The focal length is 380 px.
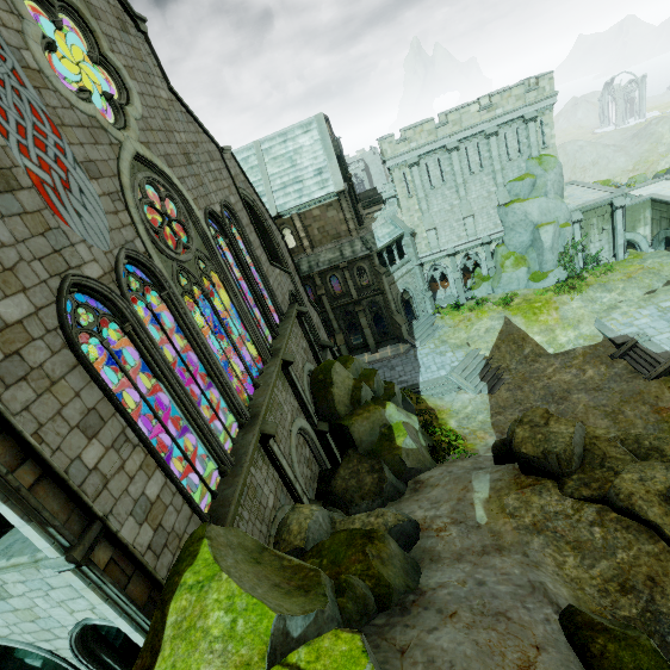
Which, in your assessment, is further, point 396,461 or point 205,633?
point 396,461

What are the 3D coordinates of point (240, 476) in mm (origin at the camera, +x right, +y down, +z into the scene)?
(-2818, 4192, 11410)

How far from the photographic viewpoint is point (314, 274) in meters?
33.2

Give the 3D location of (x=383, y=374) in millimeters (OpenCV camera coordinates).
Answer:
(4159, 3403, 32861)

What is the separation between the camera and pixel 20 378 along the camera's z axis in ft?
21.6

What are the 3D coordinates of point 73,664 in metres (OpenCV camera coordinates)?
(-6.27, 7.89, 9.25)

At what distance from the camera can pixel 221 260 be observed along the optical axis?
51.2 feet

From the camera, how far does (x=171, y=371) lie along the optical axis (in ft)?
34.0

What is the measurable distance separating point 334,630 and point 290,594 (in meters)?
1.71

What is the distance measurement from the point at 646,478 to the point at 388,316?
24305mm

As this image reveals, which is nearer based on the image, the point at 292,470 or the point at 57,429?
the point at 57,429

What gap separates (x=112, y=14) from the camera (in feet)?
43.2

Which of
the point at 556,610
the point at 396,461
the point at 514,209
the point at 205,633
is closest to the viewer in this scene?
the point at 205,633

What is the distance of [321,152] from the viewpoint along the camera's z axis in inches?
1251

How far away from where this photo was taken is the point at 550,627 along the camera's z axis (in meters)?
7.84

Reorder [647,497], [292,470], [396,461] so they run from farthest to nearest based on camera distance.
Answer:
1. [396,461]
2. [292,470]
3. [647,497]

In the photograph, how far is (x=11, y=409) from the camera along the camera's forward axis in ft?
20.6

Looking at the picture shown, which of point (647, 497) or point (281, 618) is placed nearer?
point (281, 618)

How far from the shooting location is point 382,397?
77.6 feet

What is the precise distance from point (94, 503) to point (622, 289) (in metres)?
36.8

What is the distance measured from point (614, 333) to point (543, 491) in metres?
19.4

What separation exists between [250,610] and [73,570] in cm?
347

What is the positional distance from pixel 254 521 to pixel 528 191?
33.1 m
